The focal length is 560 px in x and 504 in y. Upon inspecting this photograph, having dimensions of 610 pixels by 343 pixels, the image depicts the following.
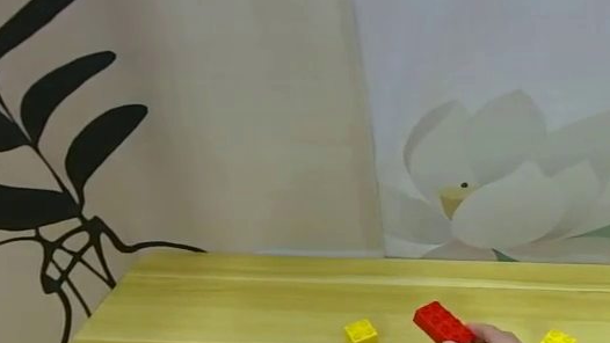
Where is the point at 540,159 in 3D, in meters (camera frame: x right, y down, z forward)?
(0.314, -0.018, 0.705)

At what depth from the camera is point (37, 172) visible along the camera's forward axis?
2.298 feet

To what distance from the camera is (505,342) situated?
19.75 inches

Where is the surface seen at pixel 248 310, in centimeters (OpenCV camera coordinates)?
(-7.3, 20.7, 78.5)

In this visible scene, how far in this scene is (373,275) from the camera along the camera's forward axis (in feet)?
2.683

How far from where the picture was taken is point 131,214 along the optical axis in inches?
35.18

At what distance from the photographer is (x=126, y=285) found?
868 mm

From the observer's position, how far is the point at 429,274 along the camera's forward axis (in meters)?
0.804

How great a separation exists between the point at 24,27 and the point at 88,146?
0.583ft

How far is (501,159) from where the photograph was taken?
715 mm

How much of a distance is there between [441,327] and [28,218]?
484 mm

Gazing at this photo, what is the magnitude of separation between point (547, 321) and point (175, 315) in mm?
493

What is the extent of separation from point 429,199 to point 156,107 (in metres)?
0.388

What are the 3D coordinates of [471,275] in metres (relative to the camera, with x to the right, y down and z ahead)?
(0.243, 0.170, 0.791)

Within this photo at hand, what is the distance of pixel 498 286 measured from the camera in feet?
2.495

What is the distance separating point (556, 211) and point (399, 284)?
0.253 m

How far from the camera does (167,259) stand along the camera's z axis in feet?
2.970

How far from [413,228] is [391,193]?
3.04 inches
